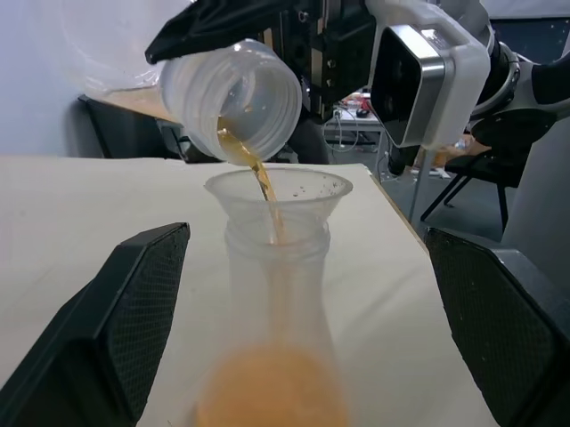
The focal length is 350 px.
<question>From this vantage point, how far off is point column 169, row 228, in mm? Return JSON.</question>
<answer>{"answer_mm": 97}</answer>
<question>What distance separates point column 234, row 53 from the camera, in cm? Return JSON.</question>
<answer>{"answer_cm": 14.2}</answer>
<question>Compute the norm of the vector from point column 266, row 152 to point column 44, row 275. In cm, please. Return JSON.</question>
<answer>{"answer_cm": 27.3}</answer>
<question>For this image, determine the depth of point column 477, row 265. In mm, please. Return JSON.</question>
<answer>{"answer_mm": 76}</answer>
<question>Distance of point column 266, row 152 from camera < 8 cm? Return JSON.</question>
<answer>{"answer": false}</answer>
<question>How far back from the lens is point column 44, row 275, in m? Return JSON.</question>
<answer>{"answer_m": 0.321}</answer>
